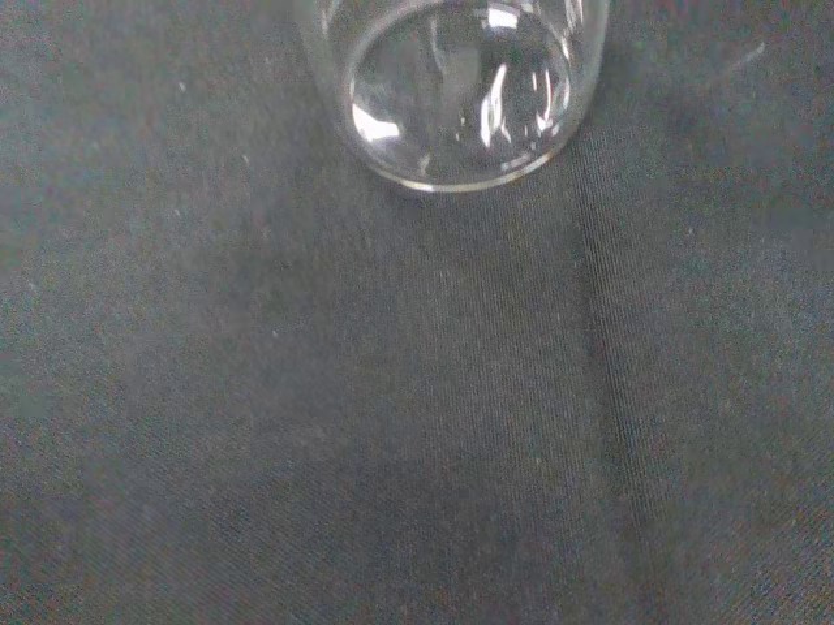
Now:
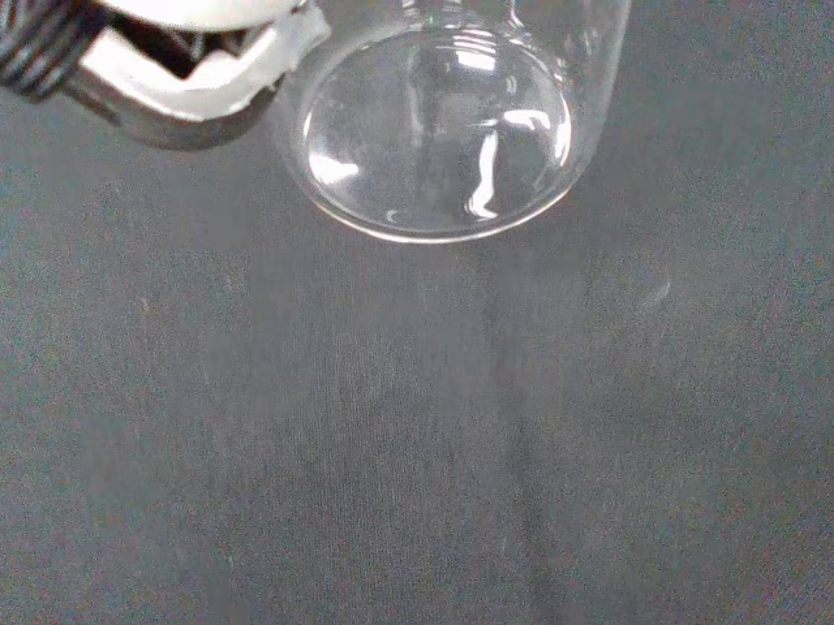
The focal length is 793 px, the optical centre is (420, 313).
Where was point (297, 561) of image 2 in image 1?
[346, 343]
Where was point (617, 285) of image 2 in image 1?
[701, 45]
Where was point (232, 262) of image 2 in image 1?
[270, 37]
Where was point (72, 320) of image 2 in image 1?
[109, 105]
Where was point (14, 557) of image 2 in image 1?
[70, 338]
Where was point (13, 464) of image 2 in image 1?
[62, 249]
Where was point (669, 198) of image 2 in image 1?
out of view
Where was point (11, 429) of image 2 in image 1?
[57, 215]
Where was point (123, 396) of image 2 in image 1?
[164, 181]
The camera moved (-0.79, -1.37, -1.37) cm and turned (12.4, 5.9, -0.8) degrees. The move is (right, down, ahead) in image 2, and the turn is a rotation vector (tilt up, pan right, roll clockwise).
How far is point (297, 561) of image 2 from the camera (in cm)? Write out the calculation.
Match in image 1: (346, 343)
Lens distortion: small
Corrected for the turn = (346, 343) rotated by (-12.4, -5.9, 0.8) degrees = (257, 519)
Parallax in y = 519 - 561 = -42 px
Pixels from centre = 519 - 313 = 206 px
Depth = (focal length * move down - pixels from centre * move ahead) / parallax = (793 * (-1.37) - 206 * (-1.37)) / (-42) = (-1086.41 - (-282.22)) / (-42) = -804.19 / (-42) = 19.1 cm
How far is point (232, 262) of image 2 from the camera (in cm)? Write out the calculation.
Match in image 1: (270, 37)
Lens distortion: small
Corrected for the turn = (270, 37) rotated by (-12.4, -5.9, 0.8) degrees = (196, 212)
Parallax in y = 212 - 262 = -50 px
Pixels from centre = 212 - 313 = -101 px
Depth = (focal length * move down - pixels from centre * move ahead) / parallax = (793 * (-1.37) - (-101) * (-1.37)) / (-50) = (-1086.41 - 138.37) / (-50) = -1224.78 / (-50) = 24.5 cm
